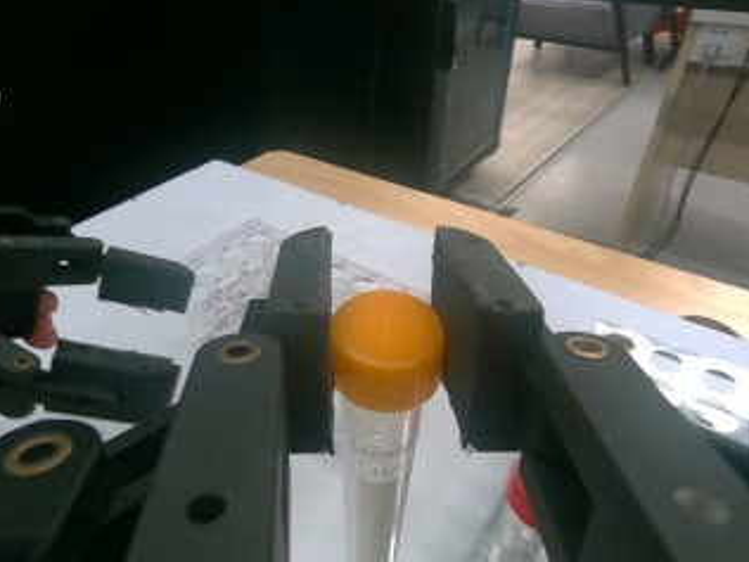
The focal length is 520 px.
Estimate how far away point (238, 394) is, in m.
0.062
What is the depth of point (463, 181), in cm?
208.5
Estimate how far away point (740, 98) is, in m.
1.218
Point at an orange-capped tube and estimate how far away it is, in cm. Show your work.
Position in the image: (385, 323)
Edge pixels: (387, 290), (387, 411)
Size in the image = 411 − 290 = 121 px
Real size ≈ 2.2 cm
Depth = focal length × real size / size in the image = 520 × 2.2 / 121 = 9.5 cm
